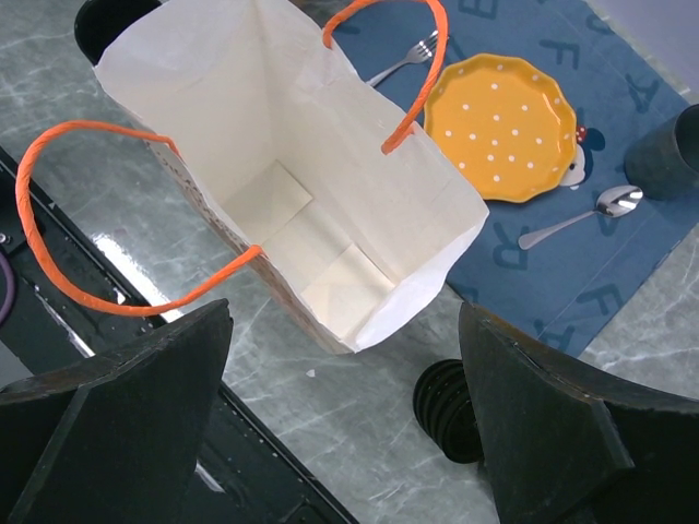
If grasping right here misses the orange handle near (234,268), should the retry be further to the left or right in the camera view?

left

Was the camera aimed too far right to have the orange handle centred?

yes

